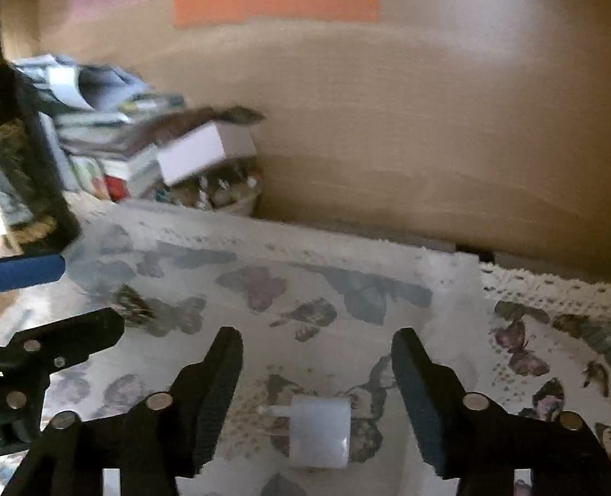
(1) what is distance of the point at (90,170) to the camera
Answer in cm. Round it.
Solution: 27 centimeters
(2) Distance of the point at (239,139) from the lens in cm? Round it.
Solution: 30 centimeters
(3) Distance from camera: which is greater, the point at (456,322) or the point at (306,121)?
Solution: the point at (306,121)
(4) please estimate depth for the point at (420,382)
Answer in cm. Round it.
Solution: 8 centimeters
